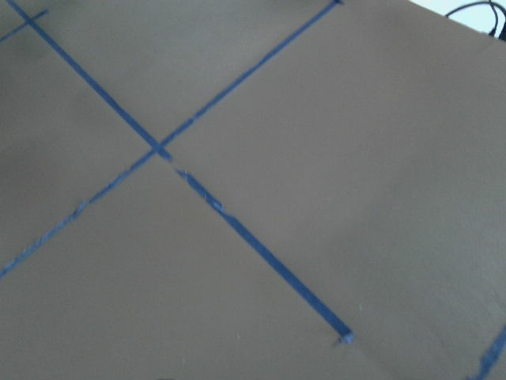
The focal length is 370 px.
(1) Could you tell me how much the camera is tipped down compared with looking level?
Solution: 60°
